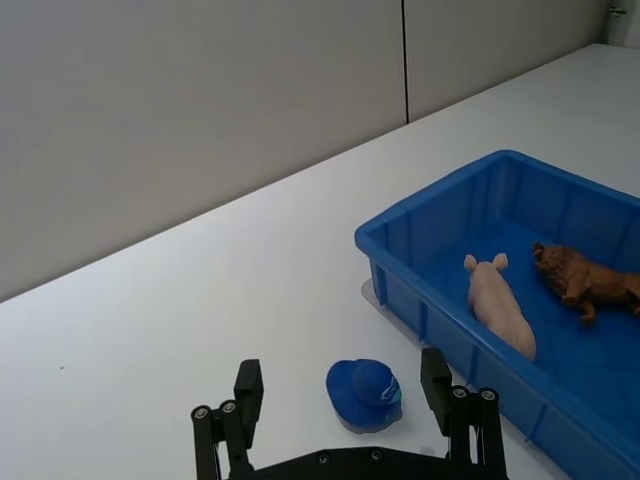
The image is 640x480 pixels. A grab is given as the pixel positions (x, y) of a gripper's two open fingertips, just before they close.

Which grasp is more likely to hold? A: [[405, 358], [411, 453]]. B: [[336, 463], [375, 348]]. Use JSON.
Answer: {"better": "B", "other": "slips"}

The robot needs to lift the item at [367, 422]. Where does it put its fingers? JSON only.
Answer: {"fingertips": [[316, 384], [411, 420]]}

